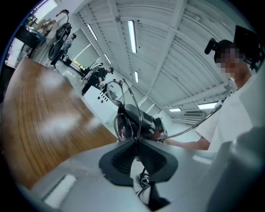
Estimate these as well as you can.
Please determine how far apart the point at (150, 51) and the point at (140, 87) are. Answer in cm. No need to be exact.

288 cm

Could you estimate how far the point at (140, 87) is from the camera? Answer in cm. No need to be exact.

462 cm

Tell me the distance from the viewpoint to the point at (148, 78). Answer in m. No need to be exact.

3.42 m

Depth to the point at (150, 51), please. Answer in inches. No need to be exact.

70 in

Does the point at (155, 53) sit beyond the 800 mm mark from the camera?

Yes

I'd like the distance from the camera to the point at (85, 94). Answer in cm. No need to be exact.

209 cm

